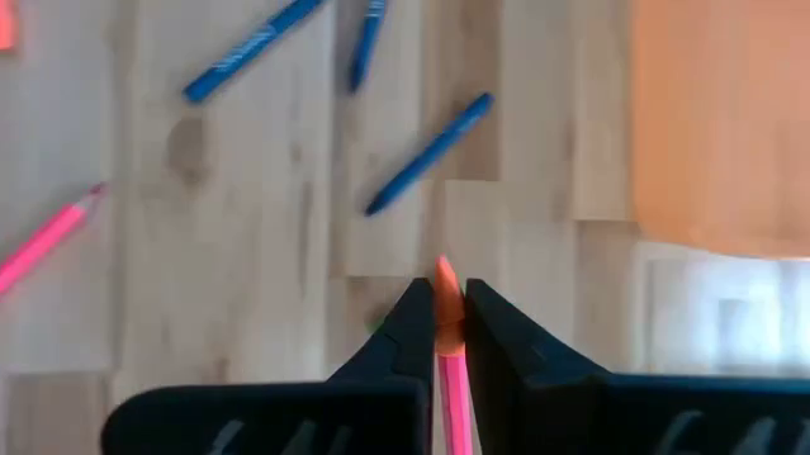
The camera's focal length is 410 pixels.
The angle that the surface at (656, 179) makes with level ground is 0°.
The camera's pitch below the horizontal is 80°.
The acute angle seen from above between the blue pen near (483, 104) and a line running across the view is 45°.
